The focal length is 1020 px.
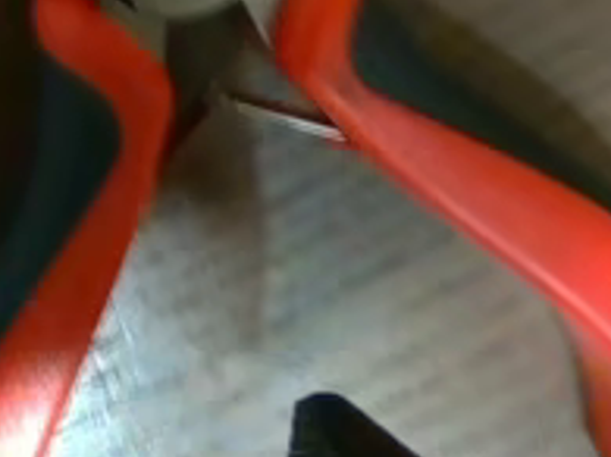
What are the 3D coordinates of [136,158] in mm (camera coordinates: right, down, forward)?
(-13, -6, 81)

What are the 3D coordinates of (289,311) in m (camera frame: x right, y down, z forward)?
(-0.002, 0.008, 0.108)

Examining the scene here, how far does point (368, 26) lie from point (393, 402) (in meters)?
0.046

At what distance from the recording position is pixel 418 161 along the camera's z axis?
9.2 cm

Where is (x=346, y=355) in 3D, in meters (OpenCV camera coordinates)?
(0.003, 0.013, 0.113)

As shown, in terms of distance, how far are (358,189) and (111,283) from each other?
2.9 centimetres

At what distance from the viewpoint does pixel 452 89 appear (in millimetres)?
96

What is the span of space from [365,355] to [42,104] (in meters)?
0.046

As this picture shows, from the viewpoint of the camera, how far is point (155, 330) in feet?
0.340

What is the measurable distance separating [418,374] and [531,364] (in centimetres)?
1.3

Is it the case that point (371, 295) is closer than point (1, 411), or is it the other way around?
point (1, 411)

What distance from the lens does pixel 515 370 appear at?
0.122 meters

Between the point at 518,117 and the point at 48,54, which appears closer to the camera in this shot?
the point at 48,54

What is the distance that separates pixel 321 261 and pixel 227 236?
0.41 inches

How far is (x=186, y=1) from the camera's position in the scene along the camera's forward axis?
0.080 meters

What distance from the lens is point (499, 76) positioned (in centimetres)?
10.2

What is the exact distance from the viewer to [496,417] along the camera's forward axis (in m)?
0.124

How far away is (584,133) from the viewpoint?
0.108 metres

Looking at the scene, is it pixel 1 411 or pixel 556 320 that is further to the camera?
pixel 556 320

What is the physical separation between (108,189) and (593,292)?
4.7 centimetres

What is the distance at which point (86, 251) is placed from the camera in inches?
3.28
